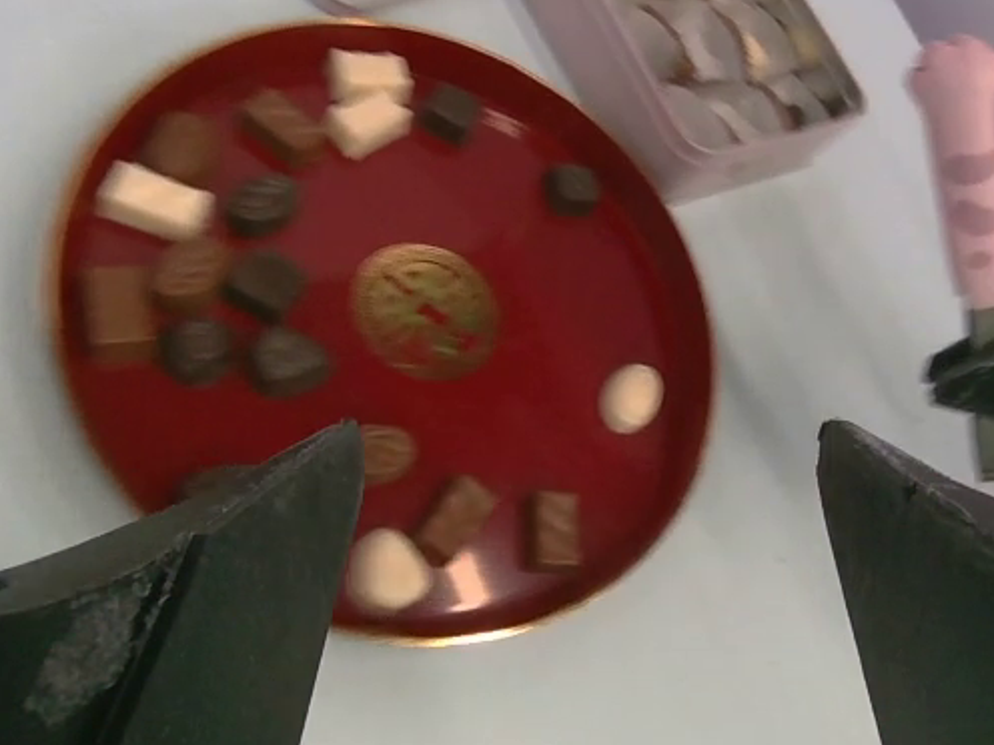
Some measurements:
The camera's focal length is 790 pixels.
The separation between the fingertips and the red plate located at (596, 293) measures 0.281 meters.
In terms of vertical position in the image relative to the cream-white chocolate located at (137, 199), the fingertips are further down.
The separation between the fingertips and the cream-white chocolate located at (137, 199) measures 0.261 meters.
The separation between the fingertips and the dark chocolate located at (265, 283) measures 0.229 meters.
